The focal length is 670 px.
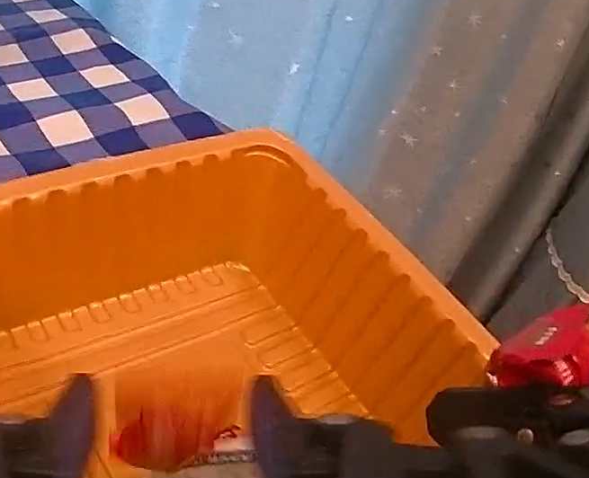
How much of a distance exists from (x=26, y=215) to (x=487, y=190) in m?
1.054

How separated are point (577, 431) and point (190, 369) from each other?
0.200m

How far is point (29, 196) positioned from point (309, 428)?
200 mm

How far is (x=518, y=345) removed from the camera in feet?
0.590

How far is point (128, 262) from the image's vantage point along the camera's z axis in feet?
1.036

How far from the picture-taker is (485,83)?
1.105 metres

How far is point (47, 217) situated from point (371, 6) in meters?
0.762

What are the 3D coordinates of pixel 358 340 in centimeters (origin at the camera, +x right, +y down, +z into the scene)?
(3.1, 4.8, 31.7)

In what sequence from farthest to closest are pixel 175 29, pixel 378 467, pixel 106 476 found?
pixel 175 29, pixel 106 476, pixel 378 467

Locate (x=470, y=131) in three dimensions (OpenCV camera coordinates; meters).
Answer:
(0.317, -0.187, 1.157)

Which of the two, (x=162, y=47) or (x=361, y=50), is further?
(x=361, y=50)

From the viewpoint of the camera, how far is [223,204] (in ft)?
1.111

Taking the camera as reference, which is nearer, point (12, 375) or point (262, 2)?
point (12, 375)

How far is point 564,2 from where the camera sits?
978mm

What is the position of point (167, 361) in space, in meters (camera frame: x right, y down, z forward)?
(-0.058, 0.057, 0.304)

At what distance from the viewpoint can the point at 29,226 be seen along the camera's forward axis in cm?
27.0

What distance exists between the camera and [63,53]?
18.64 inches

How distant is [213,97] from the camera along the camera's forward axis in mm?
901

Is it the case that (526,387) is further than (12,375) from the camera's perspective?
No

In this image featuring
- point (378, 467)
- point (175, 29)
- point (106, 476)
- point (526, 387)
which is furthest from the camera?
point (175, 29)

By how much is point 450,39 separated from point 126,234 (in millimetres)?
903

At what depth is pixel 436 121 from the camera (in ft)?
3.828

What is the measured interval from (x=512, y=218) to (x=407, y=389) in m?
1.061
